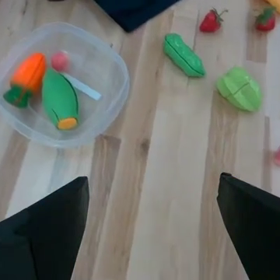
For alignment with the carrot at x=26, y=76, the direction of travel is left.
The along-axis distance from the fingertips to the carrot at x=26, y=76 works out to 27 centimeters.
